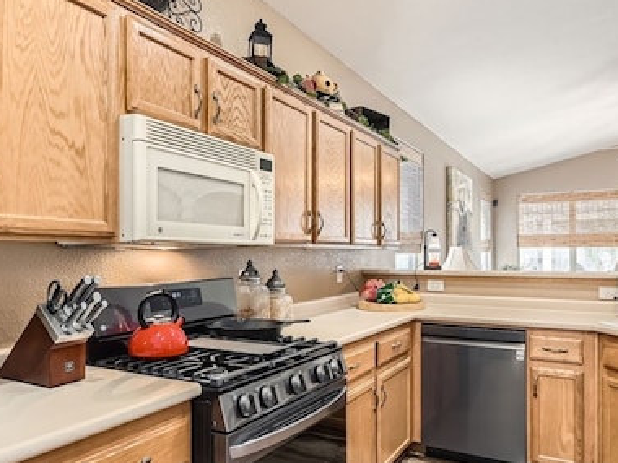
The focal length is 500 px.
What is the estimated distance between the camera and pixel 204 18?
8.21 ft

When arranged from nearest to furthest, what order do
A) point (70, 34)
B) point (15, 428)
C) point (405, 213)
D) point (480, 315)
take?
point (15, 428), point (70, 34), point (480, 315), point (405, 213)

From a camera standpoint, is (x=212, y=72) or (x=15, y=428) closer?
(x=15, y=428)

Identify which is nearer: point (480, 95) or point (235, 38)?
point (235, 38)

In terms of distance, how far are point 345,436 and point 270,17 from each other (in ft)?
7.78

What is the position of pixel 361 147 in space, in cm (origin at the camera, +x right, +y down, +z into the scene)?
(34, -53, 319)

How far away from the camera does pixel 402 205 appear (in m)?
4.61

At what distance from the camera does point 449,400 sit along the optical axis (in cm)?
297

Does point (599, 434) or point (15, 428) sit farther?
point (599, 434)

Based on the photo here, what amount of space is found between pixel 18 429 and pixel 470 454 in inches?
104

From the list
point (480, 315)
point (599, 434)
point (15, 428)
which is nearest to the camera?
point (15, 428)

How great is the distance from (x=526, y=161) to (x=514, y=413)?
612 centimetres

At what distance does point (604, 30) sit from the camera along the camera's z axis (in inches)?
146

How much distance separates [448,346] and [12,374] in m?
2.33

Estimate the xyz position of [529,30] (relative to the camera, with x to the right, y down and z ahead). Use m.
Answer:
(1.52, -1.38, 3.49)

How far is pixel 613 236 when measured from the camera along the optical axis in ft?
25.2

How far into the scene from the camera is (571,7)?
10.8 ft

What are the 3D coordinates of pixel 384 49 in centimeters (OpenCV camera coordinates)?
(54, -128, 359)

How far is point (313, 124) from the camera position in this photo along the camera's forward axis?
2.69 meters

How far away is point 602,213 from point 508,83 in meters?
4.50

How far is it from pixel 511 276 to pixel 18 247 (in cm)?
304

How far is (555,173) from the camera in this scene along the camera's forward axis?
8.36m

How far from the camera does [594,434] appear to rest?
2.65 metres
